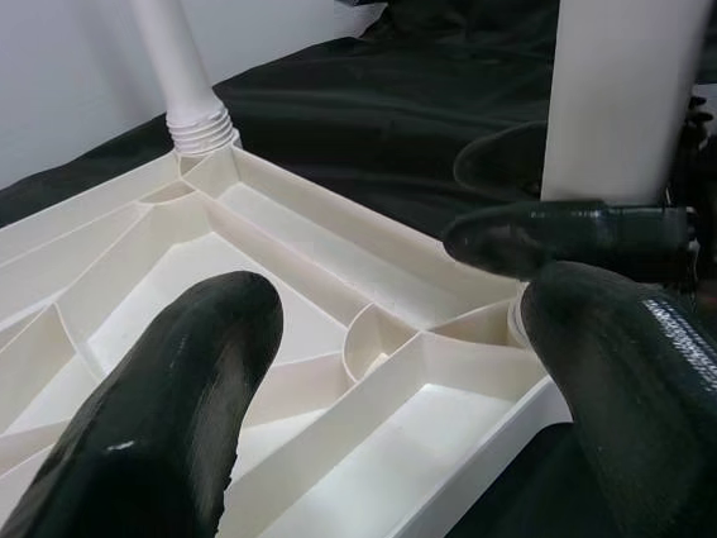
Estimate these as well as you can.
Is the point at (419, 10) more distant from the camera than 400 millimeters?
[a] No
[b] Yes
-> b
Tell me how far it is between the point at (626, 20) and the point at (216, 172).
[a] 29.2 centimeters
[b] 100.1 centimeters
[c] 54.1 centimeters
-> a
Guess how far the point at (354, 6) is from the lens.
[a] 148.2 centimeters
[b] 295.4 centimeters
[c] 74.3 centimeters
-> c
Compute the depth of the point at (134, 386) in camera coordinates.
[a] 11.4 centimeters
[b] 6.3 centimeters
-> b
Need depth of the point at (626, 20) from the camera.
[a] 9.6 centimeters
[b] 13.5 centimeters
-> b
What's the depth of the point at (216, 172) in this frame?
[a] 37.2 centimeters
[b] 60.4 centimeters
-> a
